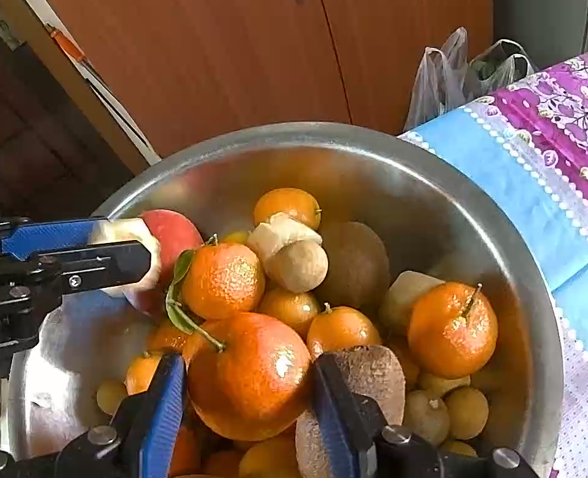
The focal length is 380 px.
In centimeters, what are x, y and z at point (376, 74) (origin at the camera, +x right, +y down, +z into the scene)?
(17.6, -34.1, 72.2)

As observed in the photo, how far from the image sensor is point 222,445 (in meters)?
0.175

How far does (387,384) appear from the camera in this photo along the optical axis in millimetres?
126

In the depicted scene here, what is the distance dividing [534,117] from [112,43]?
0.604 meters

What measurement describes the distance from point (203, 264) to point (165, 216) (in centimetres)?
5.8

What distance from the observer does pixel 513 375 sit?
133mm

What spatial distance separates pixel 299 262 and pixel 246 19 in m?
0.551

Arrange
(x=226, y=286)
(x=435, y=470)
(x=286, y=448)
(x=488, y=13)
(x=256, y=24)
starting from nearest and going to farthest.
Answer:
(x=435, y=470) → (x=286, y=448) → (x=226, y=286) → (x=256, y=24) → (x=488, y=13)

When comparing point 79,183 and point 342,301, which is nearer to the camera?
point 342,301

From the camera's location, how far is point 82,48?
19.79 inches

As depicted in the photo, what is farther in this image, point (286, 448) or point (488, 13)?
point (488, 13)

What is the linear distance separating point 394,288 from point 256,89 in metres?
0.593

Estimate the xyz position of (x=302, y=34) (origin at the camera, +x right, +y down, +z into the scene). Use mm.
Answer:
(25, -370, 616)

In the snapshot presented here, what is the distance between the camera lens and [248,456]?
0.147 m

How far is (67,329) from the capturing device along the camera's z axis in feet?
0.685

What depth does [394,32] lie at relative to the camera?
0.654 metres

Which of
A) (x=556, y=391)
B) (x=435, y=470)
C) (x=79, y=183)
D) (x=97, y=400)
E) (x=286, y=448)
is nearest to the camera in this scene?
(x=435, y=470)

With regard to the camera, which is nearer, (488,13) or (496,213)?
(496,213)

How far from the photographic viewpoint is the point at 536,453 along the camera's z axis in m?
0.103

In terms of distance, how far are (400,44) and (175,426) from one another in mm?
780

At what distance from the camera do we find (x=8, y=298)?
0.274 feet

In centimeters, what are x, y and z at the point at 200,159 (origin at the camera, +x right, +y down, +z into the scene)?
(-6.0, -5.3, 23.7)

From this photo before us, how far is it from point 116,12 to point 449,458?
66.1 centimetres
